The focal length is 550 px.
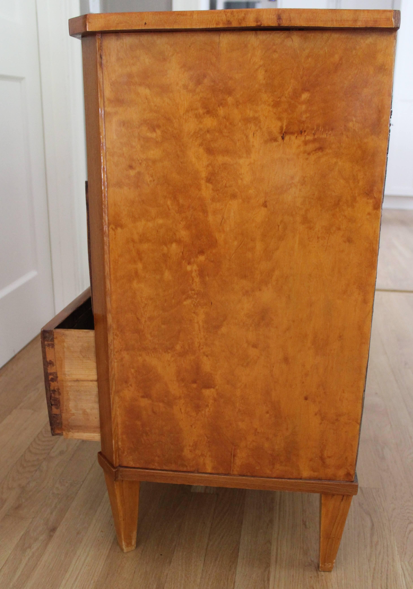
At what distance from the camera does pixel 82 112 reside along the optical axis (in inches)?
74.2

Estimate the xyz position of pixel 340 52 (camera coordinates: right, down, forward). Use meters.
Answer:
(0.17, -0.30, 0.69)

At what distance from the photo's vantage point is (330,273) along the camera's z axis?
77 cm

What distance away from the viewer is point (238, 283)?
2.60ft

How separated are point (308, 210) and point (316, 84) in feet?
0.53

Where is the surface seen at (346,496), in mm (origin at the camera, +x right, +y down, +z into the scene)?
(224, 322, 881)

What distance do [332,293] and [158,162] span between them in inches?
11.9

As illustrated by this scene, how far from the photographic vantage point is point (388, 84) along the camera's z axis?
2.29ft

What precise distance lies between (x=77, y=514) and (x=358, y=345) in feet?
2.10

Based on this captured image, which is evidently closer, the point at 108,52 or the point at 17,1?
the point at 108,52

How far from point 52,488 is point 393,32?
1016 mm

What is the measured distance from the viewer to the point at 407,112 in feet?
13.8

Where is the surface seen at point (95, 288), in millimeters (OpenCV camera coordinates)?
(-173, -9, 858)

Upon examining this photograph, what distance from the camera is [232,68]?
71 cm

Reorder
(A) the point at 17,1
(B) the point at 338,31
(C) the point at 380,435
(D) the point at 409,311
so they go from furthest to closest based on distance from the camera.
(D) the point at 409,311 > (A) the point at 17,1 > (C) the point at 380,435 > (B) the point at 338,31

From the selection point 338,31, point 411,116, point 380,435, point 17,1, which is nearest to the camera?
point 338,31

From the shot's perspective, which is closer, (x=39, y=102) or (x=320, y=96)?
(x=320, y=96)

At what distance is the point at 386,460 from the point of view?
1264mm

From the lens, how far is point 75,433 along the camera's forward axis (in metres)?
0.94

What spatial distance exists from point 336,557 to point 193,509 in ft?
0.93

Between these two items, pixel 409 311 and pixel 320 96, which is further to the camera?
pixel 409 311

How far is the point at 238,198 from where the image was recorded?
2.48 feet

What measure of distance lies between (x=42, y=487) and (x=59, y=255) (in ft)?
3.18
